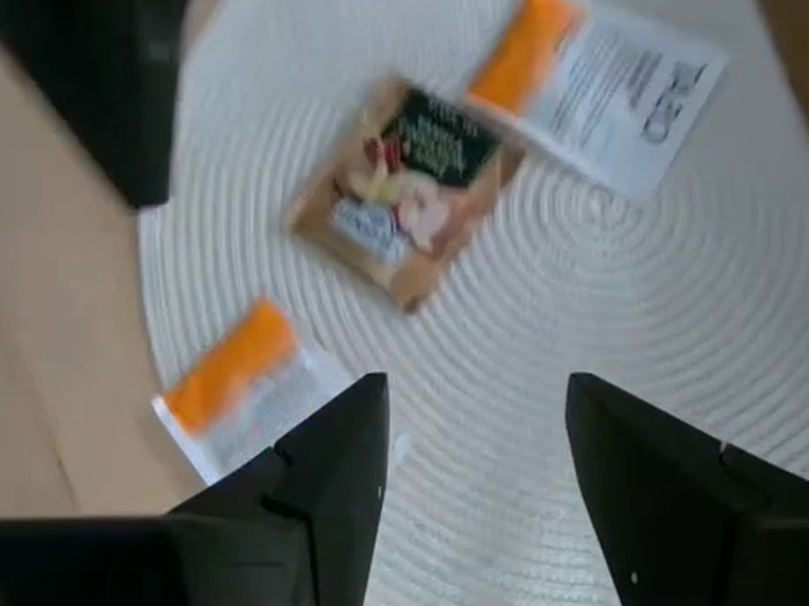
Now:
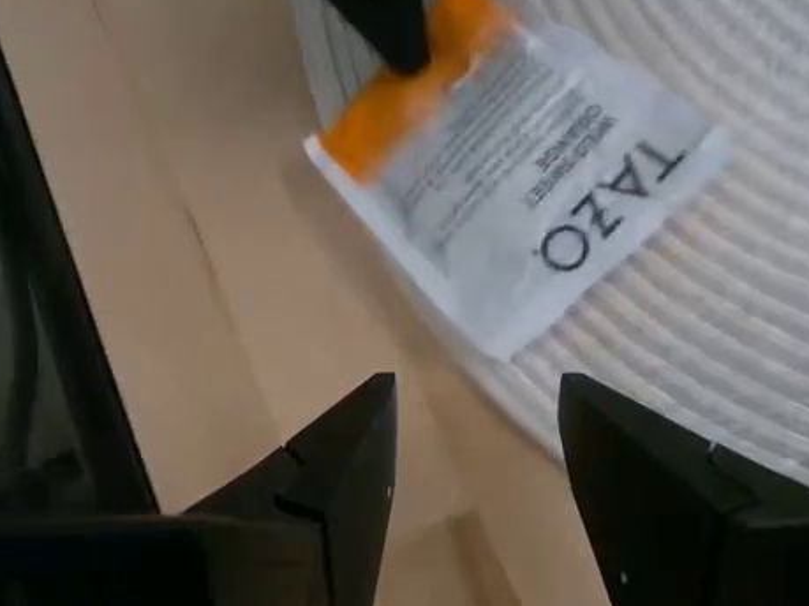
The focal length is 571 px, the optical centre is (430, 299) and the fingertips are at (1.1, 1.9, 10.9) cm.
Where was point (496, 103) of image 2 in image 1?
[284, 397]
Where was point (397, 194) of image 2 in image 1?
[218, 449]
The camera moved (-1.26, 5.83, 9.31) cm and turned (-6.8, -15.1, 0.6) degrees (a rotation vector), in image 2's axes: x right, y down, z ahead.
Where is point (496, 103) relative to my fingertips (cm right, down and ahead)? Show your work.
In image 1: (284, 397)
Lens distortion: small
Without the rotation = (284, 397) rotated by (6.8, 15.1, -0.6) degrees = (439, 327)
Disparity in y = 327 - 103 = 224 px
Pixels from centre = 327 - 299 = 28 px
Depth = (focal length · move down - pixels from centre · move ahead) / disparity = (571 · 5.83 - 28 · 9.31) / 224 = (3328.93 - 260.68) / 224 = 3068.25 / 224 = 13.7 cm
Right of the camera = (x - centre x) · depth / focal length = (496 - 430) · 13.7 / 571 = 1.6 cm
Down from the camera = (y - centre y) · depth / focal length = (103 - 299) · 13.7 / 571 = -4.7 cm
From the fingertips = (right, down, depth) - fingertips = (1.6, -4.7, 13.7) - (1.1, 1.9, 10.9) = (0.5, -6.6, 2.8) cm
Between the fingers? no
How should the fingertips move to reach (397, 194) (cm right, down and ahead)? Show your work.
In image 1: (218, 449)
Lens distortion: small
Without the rotation = (218, 449) rotated by (6.8, 15.1, -0.6) degrees = (381, 373)
Disparity in y = 373 - 194 = 179 px
Pixels from centre = 373 - 299 = 74 px
Depth = (focal length · move down - pixels from centre · move ahead) / disparity = (571 · 5.83 - 74 · 9.31) / 179 = (3328.93 - 688.94) / 179 = 2639.99 / 179 = 14.7 cm
Right of the camera = (x - centre x) · depth / focal length = (397 - 430) · 14.7 / 571 = -0.8 cm
Down from the camera = (y - centre y) · depth / focal length = (194 - 299) · 14.7 / 571 = -2.7 cm
From the fingertips = (right, down, depth) - fingertips = (-0.8, -2.7, 14.7) - (1.1, 1.9, 10.9) = (-1.9, -4.6, 3.8) cm
Between the fingers? no
